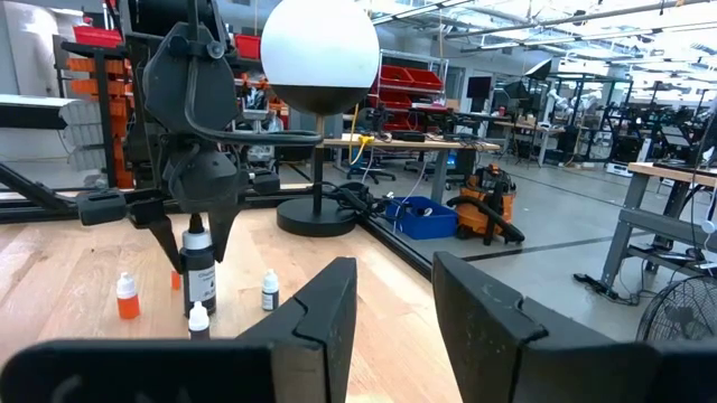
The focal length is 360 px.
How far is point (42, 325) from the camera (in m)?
0.362
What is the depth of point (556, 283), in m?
2.323
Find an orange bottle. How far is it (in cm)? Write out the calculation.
Position in the image: (128, 298)
Edges: (125, 272), (130, 318)
Size in pixels = √((130 - 125)² + (318 - 272)²) = 46 px
True size ≈ 5.0 cm
Distance from the camera = focal length × true size / size in pixels = 360 × 5.0 / 46 = 39.1 cm
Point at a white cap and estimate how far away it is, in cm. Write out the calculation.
Position in the image: (197, 314)
Edges: (198, 301), (198, 330)
Size in pixels = 330 - 301 = 29 px
True size ≈ 2.8 cm
Distance from the camera = focal length × true size / size in pixels = 360 × 2.8 / 29 = 34.8 cm
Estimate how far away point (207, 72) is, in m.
0.262
